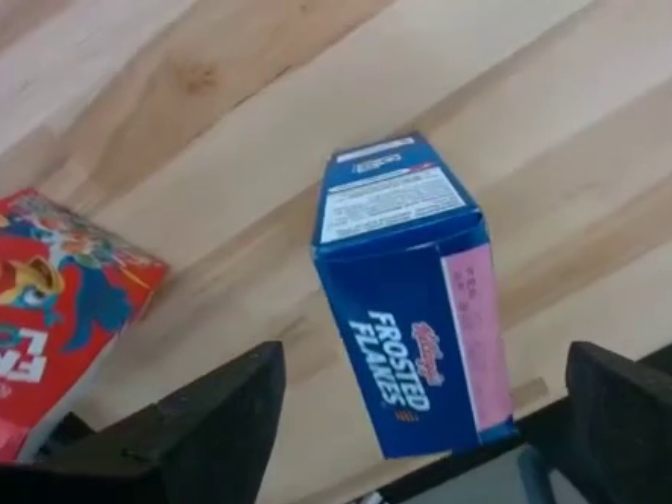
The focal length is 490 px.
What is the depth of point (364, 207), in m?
0.137
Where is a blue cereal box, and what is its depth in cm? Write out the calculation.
Position in the image: (401, 242)
Edges: (335, 317), (491, 278)
Size in pixels = √((491 - 335)² + (317 - 278)²) = 161 px
True size ≈ 4.0 cm
Distance = focal length · true size / size in pixels = 490 · 4.0 / 161 = 12.2 cm
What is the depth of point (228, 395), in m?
0.077
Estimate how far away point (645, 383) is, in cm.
8.3
